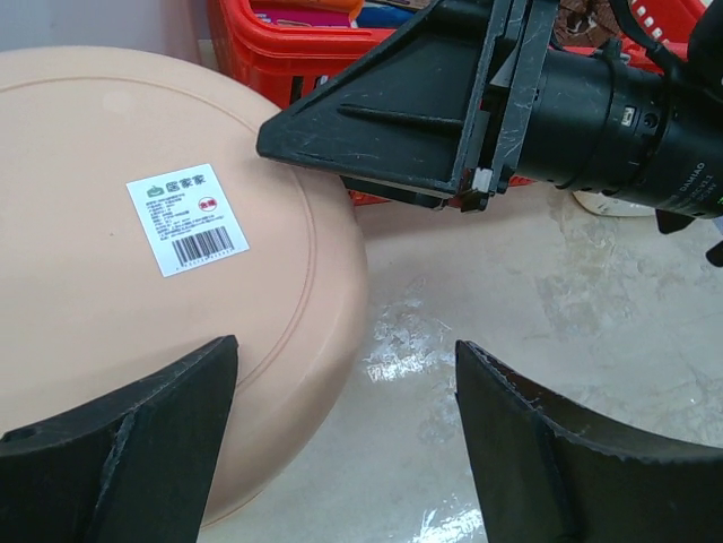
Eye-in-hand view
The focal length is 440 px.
- depth to pixel x=272, y=191: 182 millimeters
- sensor-to-pixel x=22, y=110 distance: 164 millimeters
- 3D distance between pixel x=24, y=117 and pixel x=461, y=456: 402 millimeters
- distance from camera to pixel x=461, y=456: 412 millimeters
- depth margin pixel x=680, y=181 over pixel x=308, y=414: 29 millimeters
- pixel x=496, y=342 z-depth: 476 millimeters
- real distance pixel x=308, y=414 to pixel x=272, y=191: 90 millimeters
